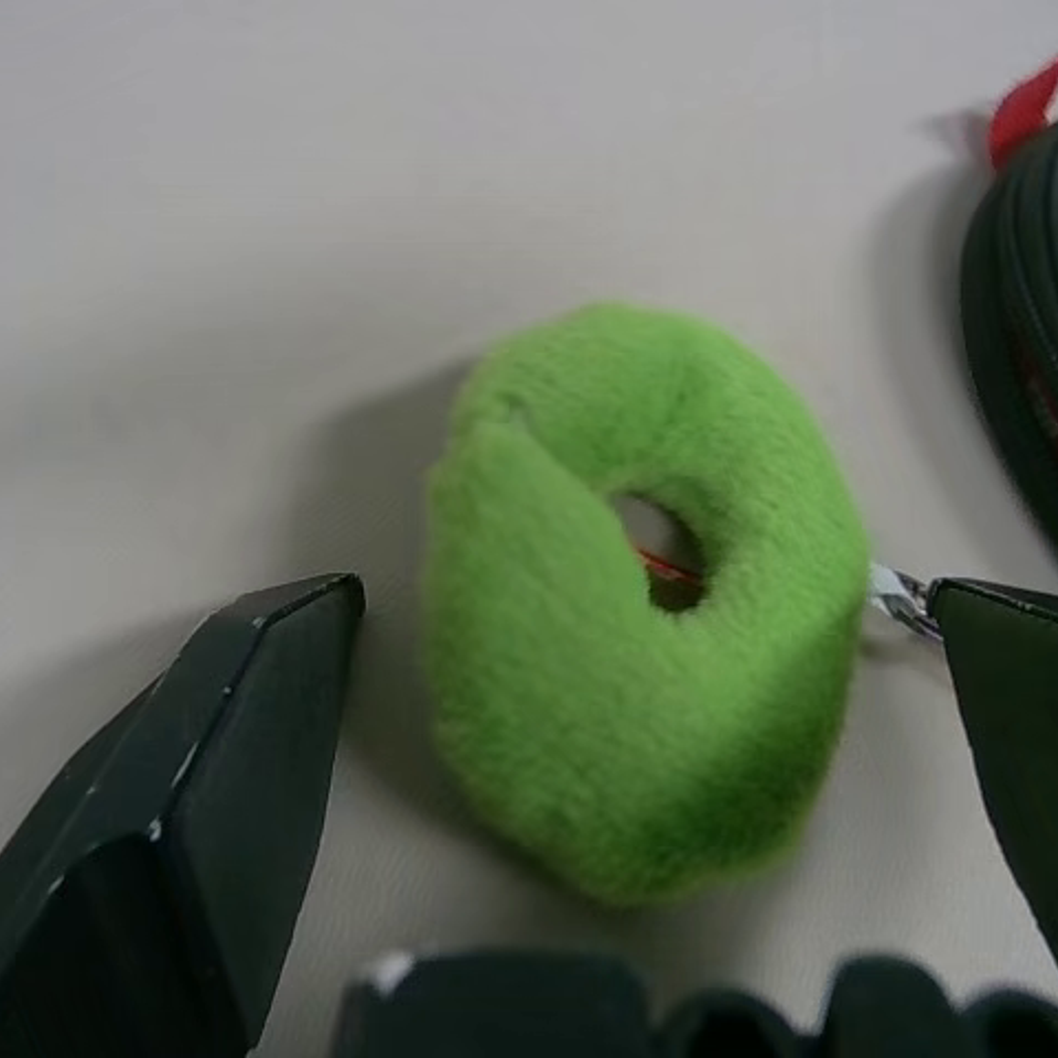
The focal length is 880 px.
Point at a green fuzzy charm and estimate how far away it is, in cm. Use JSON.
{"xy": [640, 743], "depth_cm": 8.7}
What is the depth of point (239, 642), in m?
0.072
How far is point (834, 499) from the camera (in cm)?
10.9
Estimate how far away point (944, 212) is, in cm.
17.2
